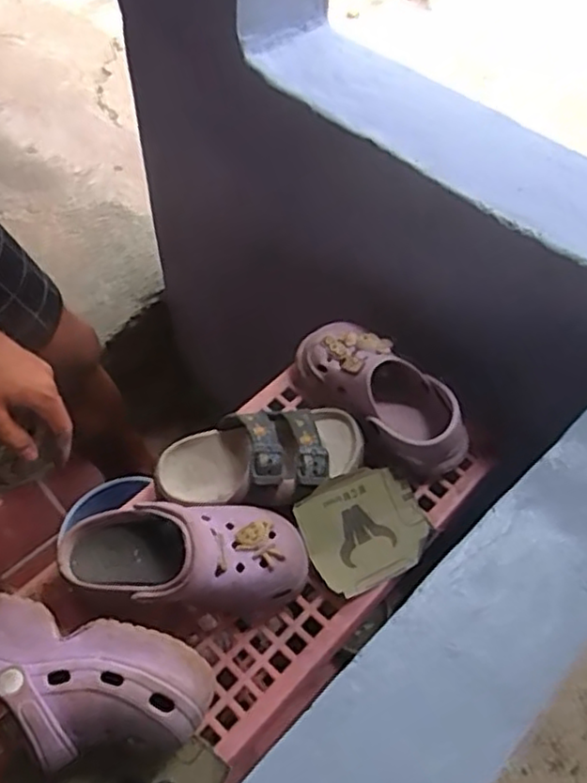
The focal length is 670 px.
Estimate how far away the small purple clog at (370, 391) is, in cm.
63.8
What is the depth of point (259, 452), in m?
0.568
